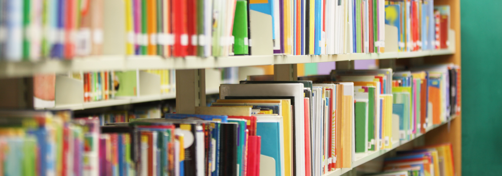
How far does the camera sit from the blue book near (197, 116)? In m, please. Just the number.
2.12
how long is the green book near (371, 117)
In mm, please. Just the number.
251
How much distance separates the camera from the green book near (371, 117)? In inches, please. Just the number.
110
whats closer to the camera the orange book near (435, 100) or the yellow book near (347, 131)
yellow book
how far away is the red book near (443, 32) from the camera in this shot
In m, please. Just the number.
3.74
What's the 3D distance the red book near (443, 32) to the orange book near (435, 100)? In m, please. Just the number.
0.44
